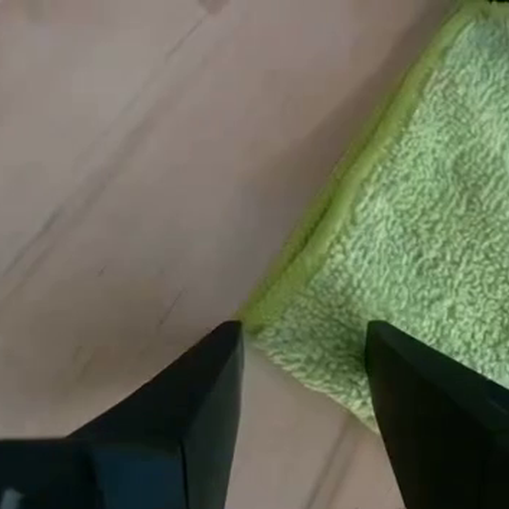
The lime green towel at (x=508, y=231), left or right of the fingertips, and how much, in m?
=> 0.064 meters to the right, roughly.
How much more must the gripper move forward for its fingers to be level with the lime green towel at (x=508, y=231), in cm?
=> About 3.7 centimeters, forward only.
